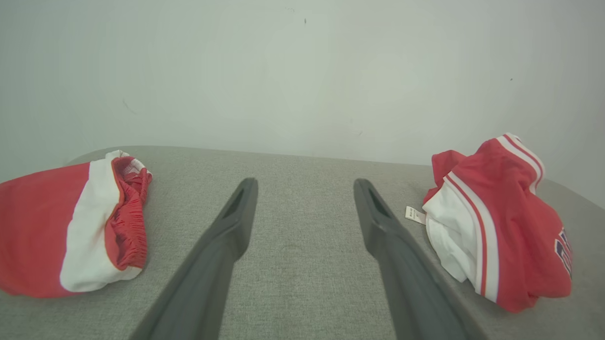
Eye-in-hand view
(1) Looking at this photo, what's the depth of the surface at (380, 251)? Answer in a sentence.
Solution: The distance between the lens and the surface at (380, 251) is 78 millimeters.
(2) The surface at (376, 97) — depth? Answer in a sentence.
Solution: The z-distance from the camera to the surface at (376, 97) is 620 millimeters.
(3) Give the 3D distance separating the surface at (181, 213) and the surface at (440, 68). Answer in a sentence.
Solution: Between the surface at (181, 213) and the surface at (440, 68), the distance is 666 millimeters.
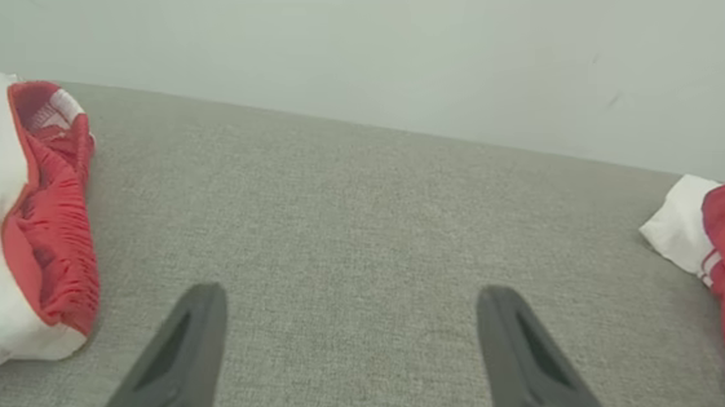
(4) Looking at this photo, what's the depth of the surface at (635, 337)? Answer in a sentence.
Solution: The distance between the lens and the surface at (635, 337) is 272 millimeters.
(5) The surface at (411, 401) — depth? Answer in a sentence.
Solution: The z-distance from the camera to the surface at (411, 401) is 223 millimeters.
(6) Give the 3D distance separating the surface at (635, 337) and the surface at (571, 88). Answer in a sentence.
Solution: Between the surface at (635, 337) and the surface at (571, 88), the distance is 418 millimeters.
